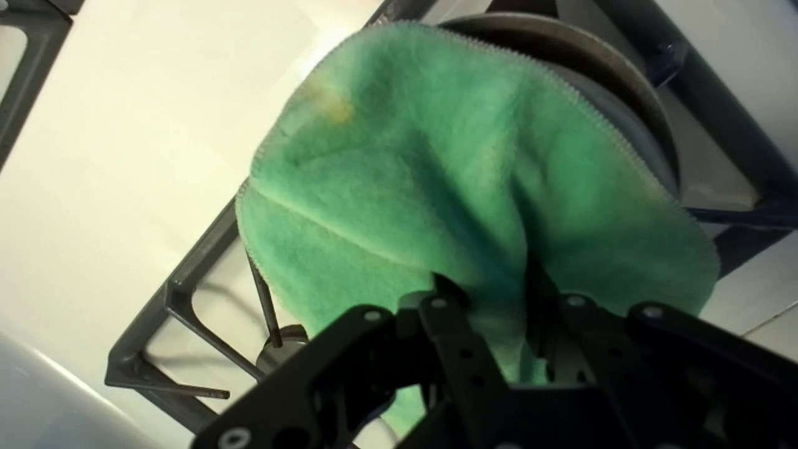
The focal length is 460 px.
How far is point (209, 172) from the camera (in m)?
0.315
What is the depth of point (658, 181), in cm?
15.7
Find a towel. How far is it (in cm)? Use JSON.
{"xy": [441, 164], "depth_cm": 14.8}
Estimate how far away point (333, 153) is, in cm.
14.2
